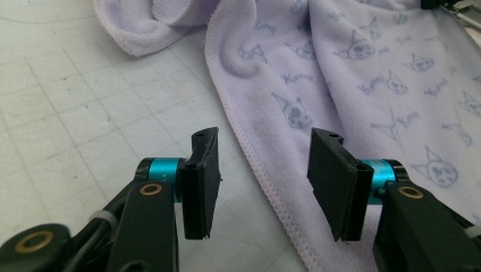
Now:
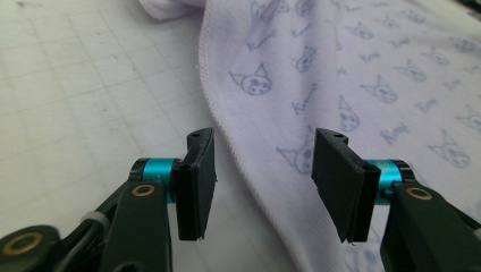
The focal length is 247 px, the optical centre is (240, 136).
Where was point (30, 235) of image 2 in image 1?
on the gripper
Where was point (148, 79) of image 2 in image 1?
[125, 131]
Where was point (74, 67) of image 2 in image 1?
[35, 124]
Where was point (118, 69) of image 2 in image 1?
[90, 121]
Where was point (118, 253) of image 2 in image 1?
on the gripper
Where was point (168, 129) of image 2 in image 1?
hidden
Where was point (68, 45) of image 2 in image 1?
[28, 97]
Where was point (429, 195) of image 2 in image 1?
on the gripper
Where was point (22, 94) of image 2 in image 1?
out of view
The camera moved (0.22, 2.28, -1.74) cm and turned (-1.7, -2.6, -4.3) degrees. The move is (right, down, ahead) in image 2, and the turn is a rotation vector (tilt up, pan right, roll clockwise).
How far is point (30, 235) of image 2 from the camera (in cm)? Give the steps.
In image 1: it moves with the camera, so can't triangulate
Depth ~ 5.2 cm
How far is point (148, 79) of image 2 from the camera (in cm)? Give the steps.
In image 1: (125, 131)
Lens distortion: small
Without the rotation = (125, 131) rotated by (1.7, 2.6, 4.3) degrees = (139, 116)
Shift in y = 116 - 79 = 37 px
Pixels from centre = 116 - 136 = -20 px
Depth = (focal length * move down - pixels from centre * move ahead) / shift = (247 * 2.28 - (-20) * (-1.74)) / 37 = (563.16 - 34.8) / 37 = 528.36 / 37 = 14.3 cm
